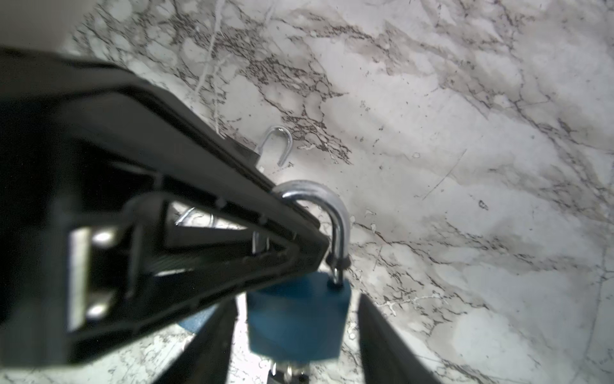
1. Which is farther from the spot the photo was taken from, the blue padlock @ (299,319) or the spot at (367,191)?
spot at (367,191)
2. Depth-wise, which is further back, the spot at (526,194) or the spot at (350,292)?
spot at (526,194)
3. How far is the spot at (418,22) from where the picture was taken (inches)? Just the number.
7.5
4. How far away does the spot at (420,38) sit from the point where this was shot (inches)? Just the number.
7.4
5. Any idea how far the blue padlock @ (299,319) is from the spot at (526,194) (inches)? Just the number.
8.3
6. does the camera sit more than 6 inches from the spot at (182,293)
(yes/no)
no
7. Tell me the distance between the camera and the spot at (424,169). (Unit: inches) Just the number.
7.0
